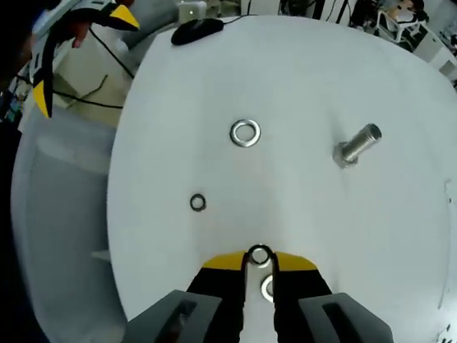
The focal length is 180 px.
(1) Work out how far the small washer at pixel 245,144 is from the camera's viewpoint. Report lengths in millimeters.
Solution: 188 millimeters
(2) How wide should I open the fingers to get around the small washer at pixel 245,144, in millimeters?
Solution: 34 millimeters
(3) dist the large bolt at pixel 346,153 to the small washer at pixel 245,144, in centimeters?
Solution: 11.0 centimeters
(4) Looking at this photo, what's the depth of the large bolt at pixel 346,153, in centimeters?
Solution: 16.6 centimeters
